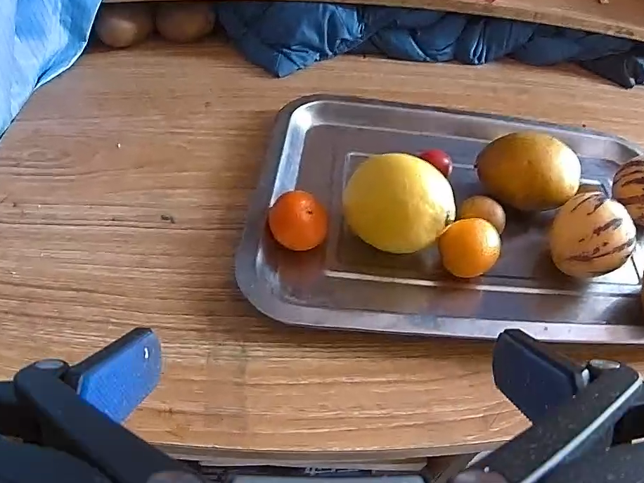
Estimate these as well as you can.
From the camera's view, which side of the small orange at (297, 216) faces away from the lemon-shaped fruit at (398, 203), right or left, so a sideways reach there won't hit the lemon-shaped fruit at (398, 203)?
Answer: Left
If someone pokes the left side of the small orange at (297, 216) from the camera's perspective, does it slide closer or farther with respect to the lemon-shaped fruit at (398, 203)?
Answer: Closer
